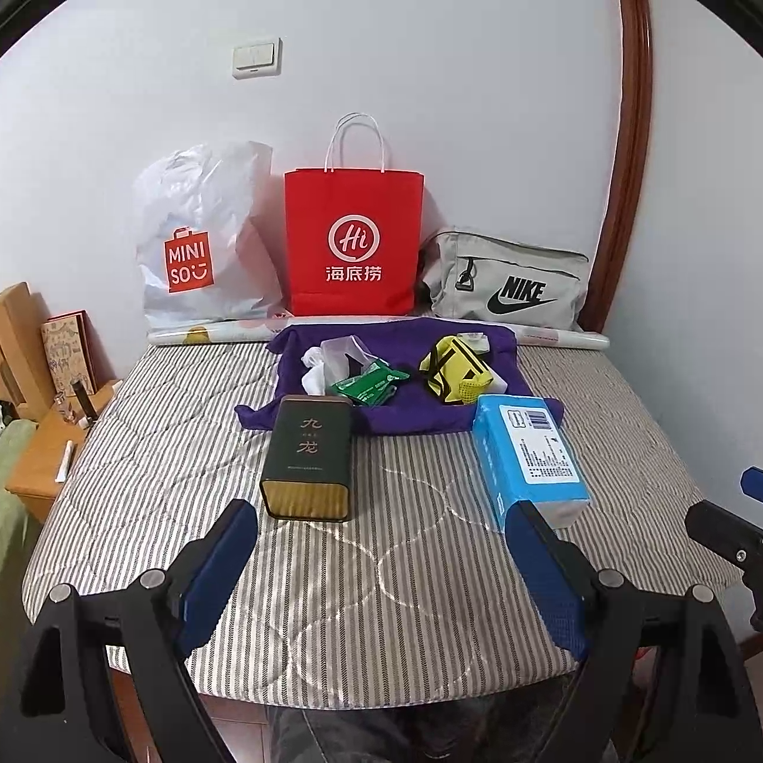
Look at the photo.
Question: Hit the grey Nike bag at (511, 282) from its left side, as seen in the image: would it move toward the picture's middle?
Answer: no

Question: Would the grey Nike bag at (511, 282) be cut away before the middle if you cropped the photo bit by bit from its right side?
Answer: yes

